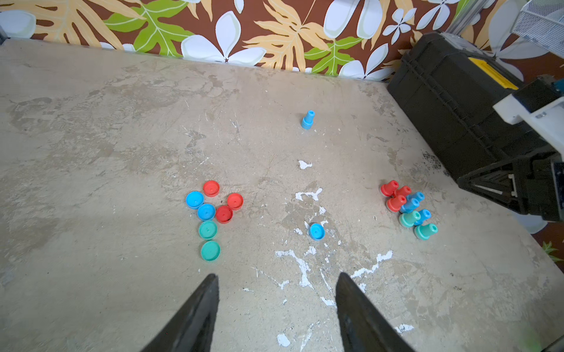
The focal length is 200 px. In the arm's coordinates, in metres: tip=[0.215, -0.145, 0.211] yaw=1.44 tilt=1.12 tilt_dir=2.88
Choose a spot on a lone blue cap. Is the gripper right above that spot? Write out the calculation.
Lone blue cap: pixel (317, 231)
Where the gripper would land: (238, 311)
Offset right in the image ~ 0.121 m
Offset up in the image ~ 0.109 m
Image right, in the arm's axes = (cos(yaw), sin(yaw)) = (cos(1.44), sin(1.44)) = (0.130, 0.991)
Image up, in the arm's axes = (-sin(yaw), cos(yaw)) = (-0.991, 0.130)
Move = offset right * image right + offset up * image up = 0.121 * (0.130, 0.991) + 0.109 * (-0.991, 0.130) = (-0.092, 0.134) m
Target = tip + move = (0.215, -0.145) + (-0.092, 0.134) = (0.123, -0.011) m
Distance to move = sqrt((-0.092)**2 + 0.134**2) = 0.163 m
Lined up (within 0.02 m)? 0.163 >= 0.02, so no
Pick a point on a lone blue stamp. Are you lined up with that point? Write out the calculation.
Lone blue stamp: pixel (307, 120)
Where the gripper would land: (238, 311)
Offset right in the image ~ 0.115 m
Offset up in the image ~ 0.350 m
Image right, in the arm's axes = (cos(yaw), sin(yaw)) = (cos(1.44), sin(1.44)) = (0.130, 0.991)
Image up, in the arm's axes = (-sin(yaw), cos(yaw)) = (-0.991, 0.130)
Move = offset right * image right + offset up * image up = 0.115 * (0.130, 0.991) + 0.350 * (-0.991, 0.130) = (-0.332, 0.159) m
Target = tip + move = (0.215, -0.145) + (-0.332, 0.159) = (-0.117, 0.014) m
Distance to move = sqrt((-0.332)**2 + 0.159**2) = 0.368 m
Lined up (within 0.02 m)? 0.368 >= 0.02, so no
